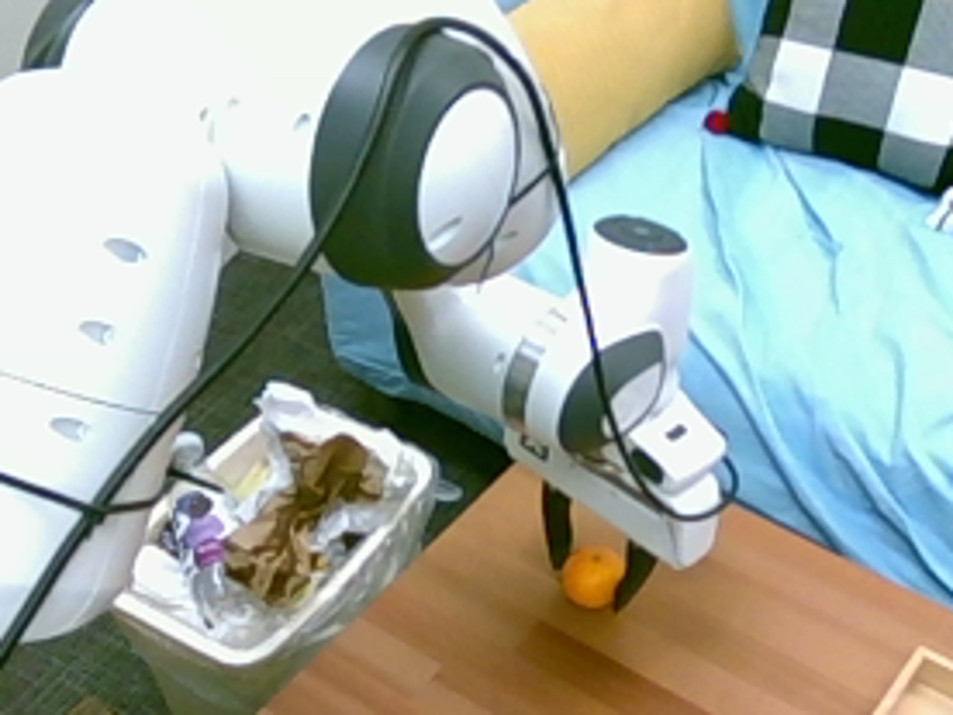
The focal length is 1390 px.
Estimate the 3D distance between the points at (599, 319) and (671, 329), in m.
0.074
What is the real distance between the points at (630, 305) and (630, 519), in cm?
21.8
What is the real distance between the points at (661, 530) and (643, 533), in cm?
2.1
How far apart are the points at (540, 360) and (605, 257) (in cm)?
9.0
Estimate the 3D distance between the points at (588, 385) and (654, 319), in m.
0.080
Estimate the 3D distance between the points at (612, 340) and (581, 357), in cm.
2.6
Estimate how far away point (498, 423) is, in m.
0.961
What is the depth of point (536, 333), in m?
0.932
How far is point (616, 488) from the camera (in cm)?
109.7
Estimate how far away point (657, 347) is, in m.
0.950
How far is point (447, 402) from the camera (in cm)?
97.5
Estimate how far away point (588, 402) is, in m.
0.914
